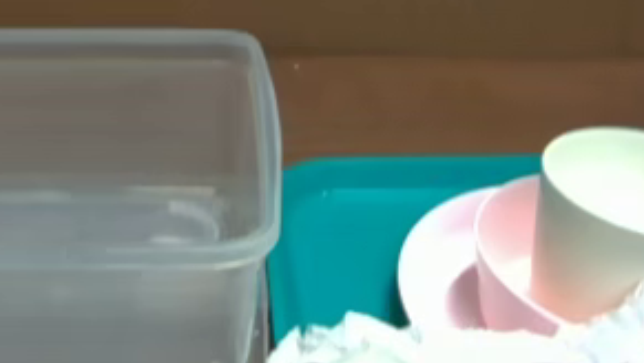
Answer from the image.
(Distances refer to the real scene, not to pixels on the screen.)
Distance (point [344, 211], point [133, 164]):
124 millimeters
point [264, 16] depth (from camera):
591 millimeters
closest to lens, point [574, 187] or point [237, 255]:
Point [237, 255]
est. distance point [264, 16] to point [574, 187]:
341 millimeters
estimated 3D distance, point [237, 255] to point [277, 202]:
27 millimeters
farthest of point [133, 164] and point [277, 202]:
Point [133, 164]
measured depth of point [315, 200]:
426 millimeters
